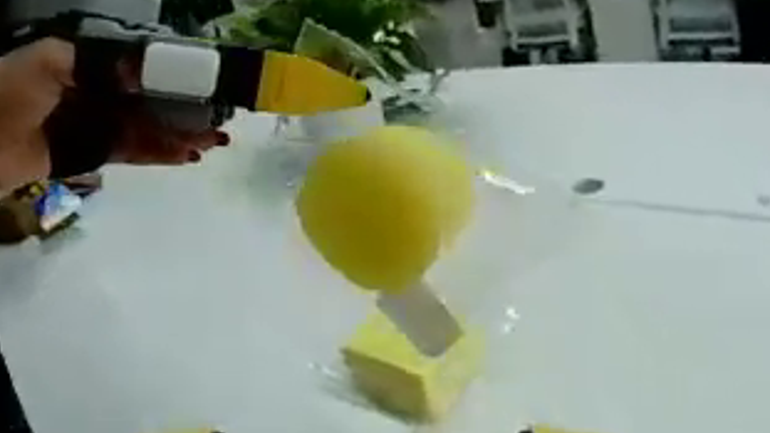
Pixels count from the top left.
A straight line from the yellow silicone block at (412,387) to the round yellow block at (385,201) would be 16.6cm long.
The physical width of the round yellow block at (385,201) comes out to 6.8cm.
From the lens, the yellow silicone block at (412,387) is about 33.7cm away.
The camera is separated from the round yellow block at (385,201) by 22.8cm.
